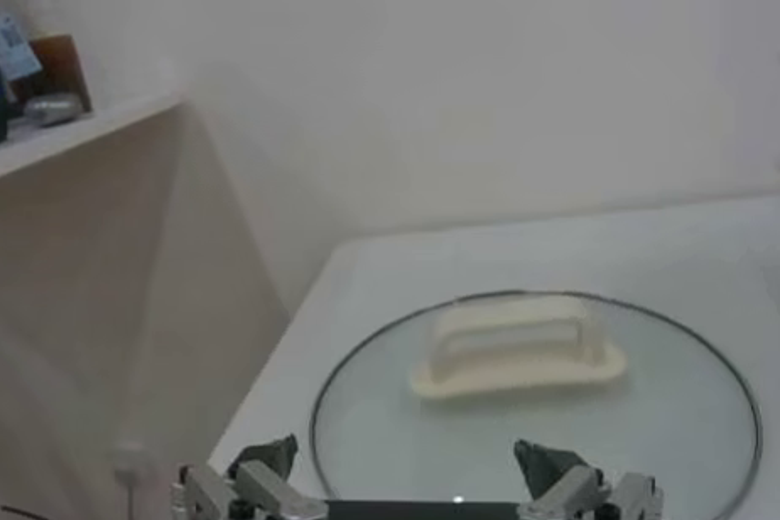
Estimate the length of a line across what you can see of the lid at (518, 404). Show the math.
Actual size ≈ 28.8 cm
Edge pixels: (332, 373), (760, 446)
Size in pixels = sqrt((760 - 332)^2 + (446 - 373)^2) = 434 px
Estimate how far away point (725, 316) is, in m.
0.416
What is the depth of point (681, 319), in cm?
42.4
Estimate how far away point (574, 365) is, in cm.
35.4
